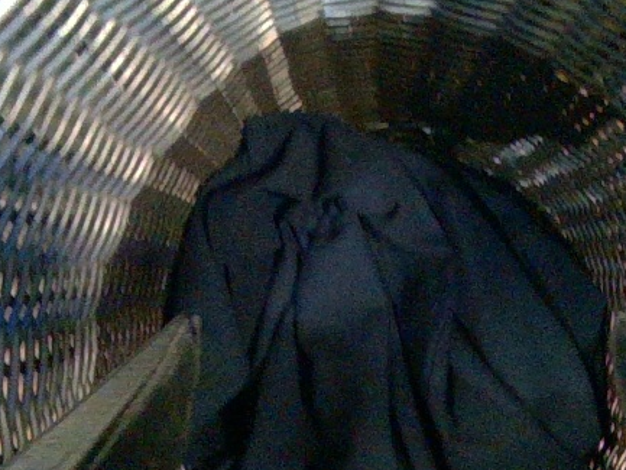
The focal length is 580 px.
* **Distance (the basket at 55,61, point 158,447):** 18 centimetres
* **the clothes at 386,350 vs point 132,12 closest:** point 132,12
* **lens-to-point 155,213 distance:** 35 centimetres
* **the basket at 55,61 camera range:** 22 centimetres
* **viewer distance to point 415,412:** 30 centimetres
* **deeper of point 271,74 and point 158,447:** point 271,74
